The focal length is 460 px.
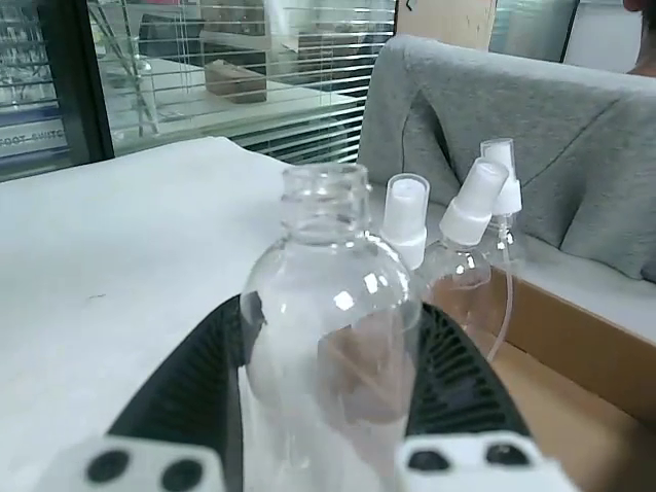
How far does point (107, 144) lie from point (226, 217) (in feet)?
0.895

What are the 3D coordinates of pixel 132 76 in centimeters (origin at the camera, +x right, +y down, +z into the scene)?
(-29.0, -25.1, 69.7)

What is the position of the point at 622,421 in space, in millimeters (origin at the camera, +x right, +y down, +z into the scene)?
(174, 103, 270)

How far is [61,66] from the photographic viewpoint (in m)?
0.601

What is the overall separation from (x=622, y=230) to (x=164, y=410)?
0.370 m

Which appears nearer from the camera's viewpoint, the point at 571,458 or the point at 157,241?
the point at 571,458

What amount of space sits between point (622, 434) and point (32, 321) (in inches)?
15.32

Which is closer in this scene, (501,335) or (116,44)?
(501,335)

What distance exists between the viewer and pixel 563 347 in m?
0.296

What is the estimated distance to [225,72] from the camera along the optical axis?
806 mm

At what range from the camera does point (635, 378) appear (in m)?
0.264

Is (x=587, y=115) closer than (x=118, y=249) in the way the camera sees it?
Yes

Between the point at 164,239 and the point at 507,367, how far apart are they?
0.325 m

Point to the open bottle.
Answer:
(328, 288)

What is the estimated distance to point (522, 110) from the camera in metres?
0.330

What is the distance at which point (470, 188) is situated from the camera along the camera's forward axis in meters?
0.224

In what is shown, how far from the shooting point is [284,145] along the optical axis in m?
0.950

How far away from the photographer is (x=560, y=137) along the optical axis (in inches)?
12.68
